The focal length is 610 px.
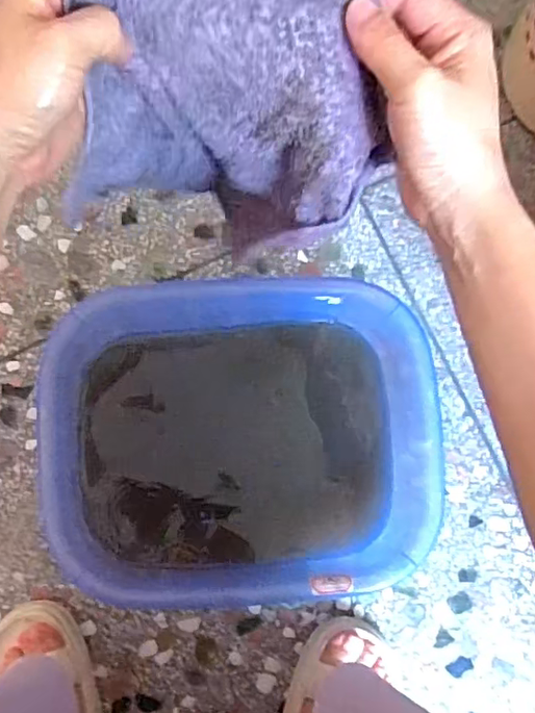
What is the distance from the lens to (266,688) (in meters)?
0.597

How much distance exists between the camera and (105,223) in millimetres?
685

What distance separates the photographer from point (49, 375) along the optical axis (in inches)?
20.24

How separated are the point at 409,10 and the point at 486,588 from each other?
1.803ft

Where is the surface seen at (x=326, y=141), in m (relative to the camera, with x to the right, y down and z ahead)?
(0.031, -0.120, 0.378)

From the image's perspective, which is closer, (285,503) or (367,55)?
(367,55)

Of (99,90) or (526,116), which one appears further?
(526,116)

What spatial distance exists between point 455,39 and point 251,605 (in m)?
0.512

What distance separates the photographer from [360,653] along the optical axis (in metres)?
0.582

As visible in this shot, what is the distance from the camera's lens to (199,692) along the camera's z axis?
1.931 ft

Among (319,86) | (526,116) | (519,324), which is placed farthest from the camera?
(526,116)

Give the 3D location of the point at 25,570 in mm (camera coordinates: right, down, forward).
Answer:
(-255, 225, 588)

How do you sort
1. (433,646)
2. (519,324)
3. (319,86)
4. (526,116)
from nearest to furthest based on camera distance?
(519,324) → (319,86) → (433,646) → (526,116)

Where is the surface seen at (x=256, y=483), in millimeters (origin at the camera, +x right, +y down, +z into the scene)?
(-13, 137, 635)

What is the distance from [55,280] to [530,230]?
493 millimetres

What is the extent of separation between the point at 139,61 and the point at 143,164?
13.5 centimetres

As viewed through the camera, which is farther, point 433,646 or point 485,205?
point 433,646

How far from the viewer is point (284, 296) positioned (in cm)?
62.0

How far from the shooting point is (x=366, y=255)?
722 millimetres

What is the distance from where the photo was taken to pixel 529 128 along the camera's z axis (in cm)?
75.9

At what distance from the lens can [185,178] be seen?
51.6 centimetres

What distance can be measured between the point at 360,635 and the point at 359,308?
32.5 cm

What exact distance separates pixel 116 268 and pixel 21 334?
128 mm
